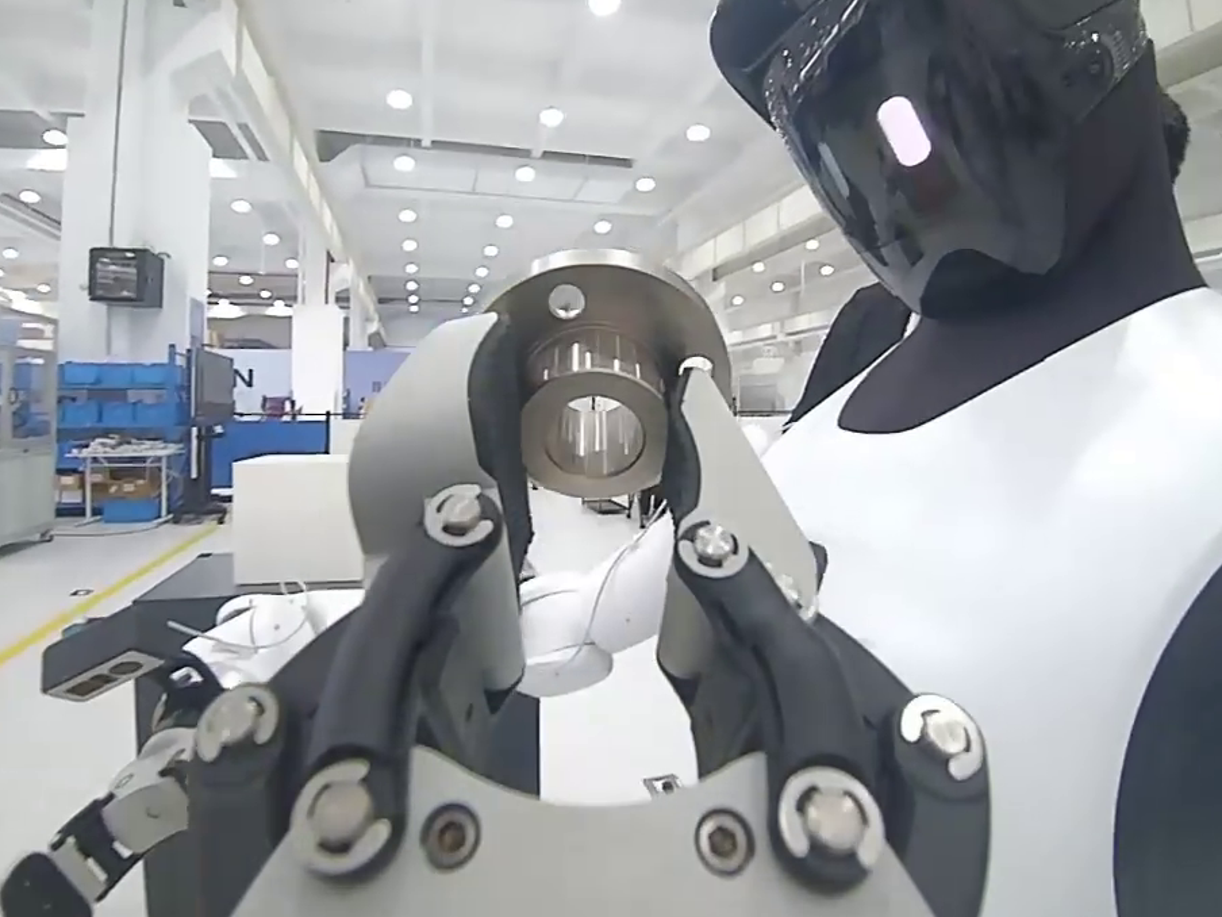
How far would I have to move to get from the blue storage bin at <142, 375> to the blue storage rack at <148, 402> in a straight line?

Going straight from the blue storage bin at <142, 375> to the blue storage rack at <148, 402> covers 250 mm.

